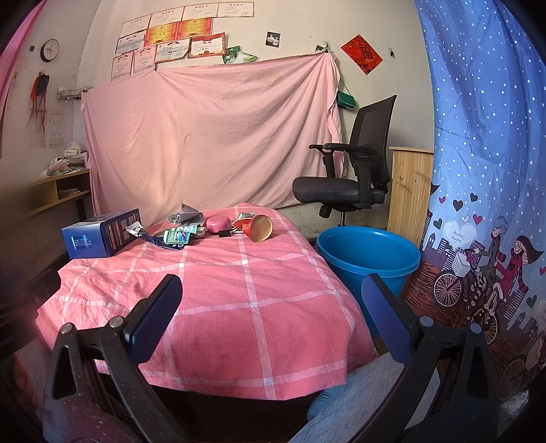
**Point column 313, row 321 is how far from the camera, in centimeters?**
20 cm

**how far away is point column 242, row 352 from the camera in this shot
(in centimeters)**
17 cm

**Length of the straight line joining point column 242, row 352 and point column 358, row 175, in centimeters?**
78 cm

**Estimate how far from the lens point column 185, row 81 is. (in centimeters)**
111 cm

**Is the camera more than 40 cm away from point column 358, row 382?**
nope

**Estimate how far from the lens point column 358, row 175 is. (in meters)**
0.78 m

